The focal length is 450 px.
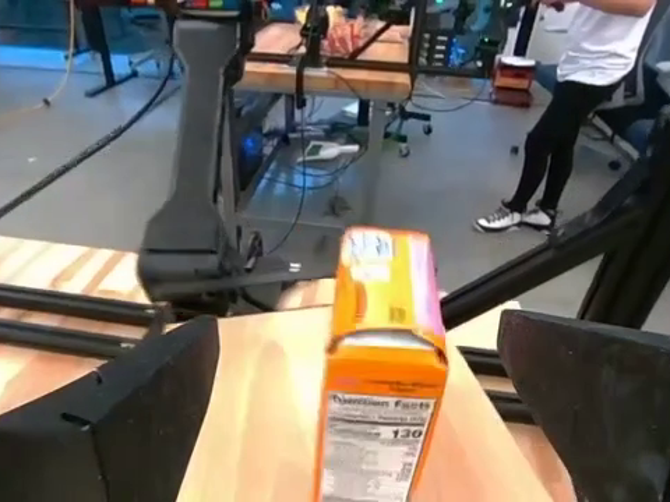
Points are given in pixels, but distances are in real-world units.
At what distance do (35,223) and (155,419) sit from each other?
8.346ft

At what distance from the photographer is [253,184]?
219.8 centimetres

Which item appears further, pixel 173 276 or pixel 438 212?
pixel 438 212

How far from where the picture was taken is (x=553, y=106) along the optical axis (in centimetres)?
195.7

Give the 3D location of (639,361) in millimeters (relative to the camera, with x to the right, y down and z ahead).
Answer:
(48, 17, 72)

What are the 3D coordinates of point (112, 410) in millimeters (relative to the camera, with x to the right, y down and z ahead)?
(-33, 24, 66)

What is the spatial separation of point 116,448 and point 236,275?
14.44 inches

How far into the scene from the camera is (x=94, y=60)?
12.891 ft

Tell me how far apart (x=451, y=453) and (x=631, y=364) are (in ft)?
0.64

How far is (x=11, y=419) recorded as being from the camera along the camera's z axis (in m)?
0.06

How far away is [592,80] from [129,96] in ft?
11.56

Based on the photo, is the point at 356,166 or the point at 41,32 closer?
the point at 356,166

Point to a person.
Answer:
(577, 84)

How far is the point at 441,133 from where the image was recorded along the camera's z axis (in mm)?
3374

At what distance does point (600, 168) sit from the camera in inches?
116.55

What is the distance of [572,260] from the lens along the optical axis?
1.074 ft

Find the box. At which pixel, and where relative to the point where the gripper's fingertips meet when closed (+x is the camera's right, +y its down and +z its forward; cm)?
(385, 366), offset (0.9, 1.4, 2.3)

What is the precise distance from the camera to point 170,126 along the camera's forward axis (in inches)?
130.87

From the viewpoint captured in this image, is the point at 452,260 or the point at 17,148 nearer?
the point at 452,260
